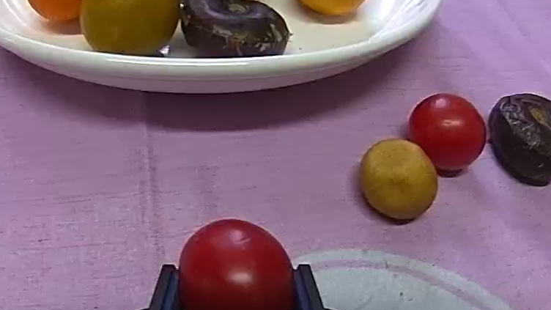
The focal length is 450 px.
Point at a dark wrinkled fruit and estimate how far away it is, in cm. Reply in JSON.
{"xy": [532, 138], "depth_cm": 15.4}
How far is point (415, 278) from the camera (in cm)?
13.6
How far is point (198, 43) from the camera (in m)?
0.158
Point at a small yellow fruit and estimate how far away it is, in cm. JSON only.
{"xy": [398, 179], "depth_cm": 13.5}
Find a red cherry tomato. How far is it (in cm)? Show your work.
Position in the image: (236, 288)
Edge pixels: (180, 282), (292, 279)
Apparent size = √((292 − 180)² + (282 − 279)²) = 112 px
Real size ≈ 2.8 cm
Depth = focal length × real size ÷ apparent size = 450 × 2.8 ÷ 112 = 11.2 cm
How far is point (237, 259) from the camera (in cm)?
10.8
